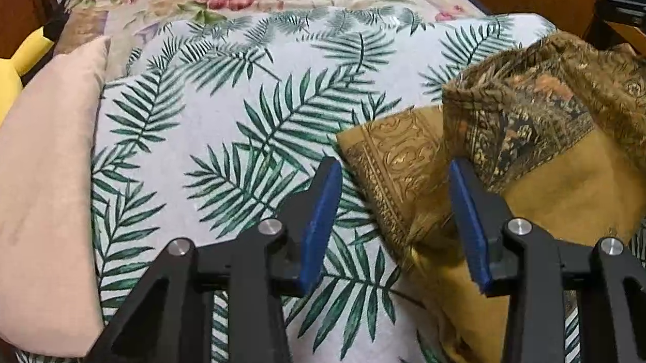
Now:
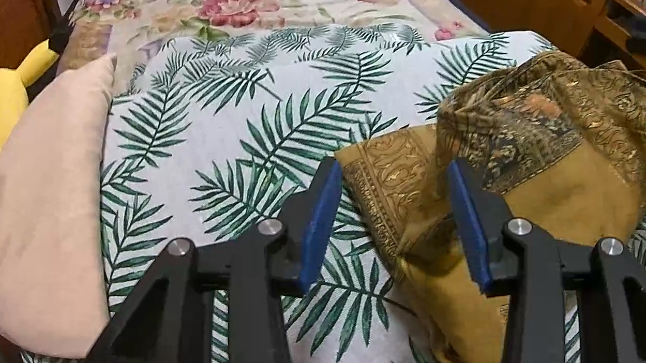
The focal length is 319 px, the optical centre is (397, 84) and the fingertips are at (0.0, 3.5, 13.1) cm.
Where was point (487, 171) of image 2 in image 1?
[504, 153]
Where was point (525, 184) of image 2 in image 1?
[541, 167]
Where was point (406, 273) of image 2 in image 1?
[416, 263]
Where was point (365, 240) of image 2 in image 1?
[370, 227]
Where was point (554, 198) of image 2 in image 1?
[570, 181]
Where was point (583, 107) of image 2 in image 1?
[594, 91]
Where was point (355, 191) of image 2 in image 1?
[359, 175]
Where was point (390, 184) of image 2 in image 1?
[397, 168]
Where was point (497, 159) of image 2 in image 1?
[513, 140]
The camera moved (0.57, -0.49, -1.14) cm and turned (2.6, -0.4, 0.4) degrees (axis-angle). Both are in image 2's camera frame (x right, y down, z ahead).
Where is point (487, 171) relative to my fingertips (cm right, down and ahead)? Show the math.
Match in image 1: (504, 153)
Lens distortion: small
Corrected for the turn = (504, 153) rotated by (-2.6, 0.4, -0.4) degrees = (508, 168)
Parallax in x = 508 − 487 = 21 px
Pixels from centre = 508 − 397 = 111 px
Depth = (focal length × move right − pixels from centre × move ahead) ÷ parallax = (319 × 0.57 − 111 × (-1.14)) ÷ 21 = (181.83 − (-126.54)) ÷ 21 = 308.37 ÷ 21 = 14.7 cm
Right of the camera ≈ 4.4 cm
Down from the camera ≈ 4.2 cm
Offset = (right, down, depth) − fingertips = (4.4, 4.2, 14.7) − (0.0, 3.5, 13.1) = (4.4, 0.7, 1.6) cm
Would closing now pinch that exact spot? maybe
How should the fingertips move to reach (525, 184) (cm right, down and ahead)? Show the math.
Match in image 1: (541, 167)
Lens distortion: too large to triangulate
Estimated depth ≈ 16.2 cm
Right of the camera ≈ 7.1 cm
Down from the camera ≈ 5.6 cm
Offset = (right, down, depth) − fingertips = (7.1, 5.6, 16.2) − (0.0, 3.5, 13.1) = (7.1, 2.1, 3.1) cm
Would closing now pinch that exact spot? no
